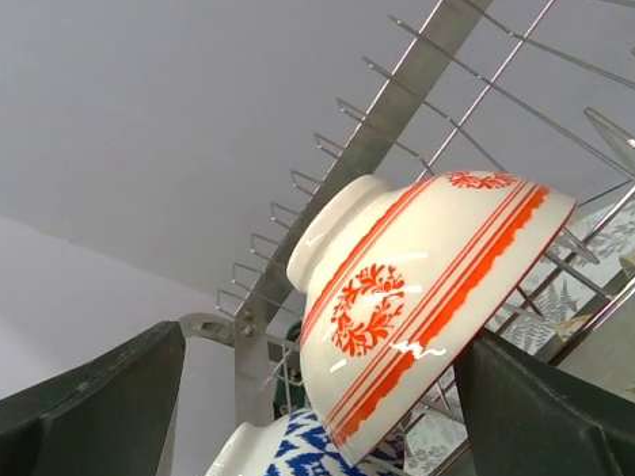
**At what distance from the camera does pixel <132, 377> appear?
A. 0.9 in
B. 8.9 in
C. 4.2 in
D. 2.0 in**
C

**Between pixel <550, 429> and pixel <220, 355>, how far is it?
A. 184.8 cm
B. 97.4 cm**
B

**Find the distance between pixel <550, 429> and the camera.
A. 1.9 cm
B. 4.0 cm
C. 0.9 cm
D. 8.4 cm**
D

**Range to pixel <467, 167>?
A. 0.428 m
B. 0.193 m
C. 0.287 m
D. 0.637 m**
D

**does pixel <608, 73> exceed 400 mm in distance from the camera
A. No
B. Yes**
B

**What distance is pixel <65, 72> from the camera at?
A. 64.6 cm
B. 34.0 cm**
A

